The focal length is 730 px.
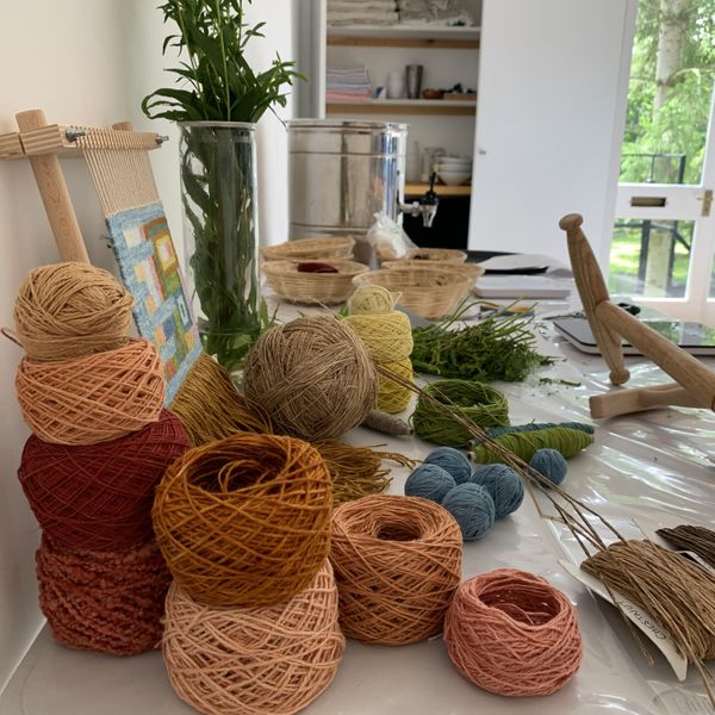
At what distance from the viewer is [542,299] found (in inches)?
65.0

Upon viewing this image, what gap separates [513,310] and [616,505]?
2.67ft

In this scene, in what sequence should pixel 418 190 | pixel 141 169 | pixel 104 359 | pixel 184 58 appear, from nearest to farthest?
1. pixel 104 359
2. pixel 141 169
3. pixel 184 58
4. pixel 418 190

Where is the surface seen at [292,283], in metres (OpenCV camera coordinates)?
(-0.13, -0.15, 1.46)

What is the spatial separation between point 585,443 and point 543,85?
2.76 m

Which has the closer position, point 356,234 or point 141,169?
point 141,169

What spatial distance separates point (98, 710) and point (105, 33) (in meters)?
0.66

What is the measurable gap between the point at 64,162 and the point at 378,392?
1.35ft

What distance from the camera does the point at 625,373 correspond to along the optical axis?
109 centimetres

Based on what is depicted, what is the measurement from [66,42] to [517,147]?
2864 millimetres

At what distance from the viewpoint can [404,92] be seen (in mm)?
3520

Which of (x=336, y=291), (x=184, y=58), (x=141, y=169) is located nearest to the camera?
(x=141, y=169)

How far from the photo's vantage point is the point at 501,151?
3293mm

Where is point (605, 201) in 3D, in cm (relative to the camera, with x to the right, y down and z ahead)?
(115, -72, 338)

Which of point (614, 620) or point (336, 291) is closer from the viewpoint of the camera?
point (614, 620)

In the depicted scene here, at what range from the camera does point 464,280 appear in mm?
1421

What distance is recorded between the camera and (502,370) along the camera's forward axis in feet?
3.61

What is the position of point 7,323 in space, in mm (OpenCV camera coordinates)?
(-262, -25, 550)

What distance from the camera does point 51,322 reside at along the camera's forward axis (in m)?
0.44

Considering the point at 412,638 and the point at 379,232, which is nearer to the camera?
the point at 412,638

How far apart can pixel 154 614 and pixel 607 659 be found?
32 centimetres

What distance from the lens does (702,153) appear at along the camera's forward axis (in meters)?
3.73

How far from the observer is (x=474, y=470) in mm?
784
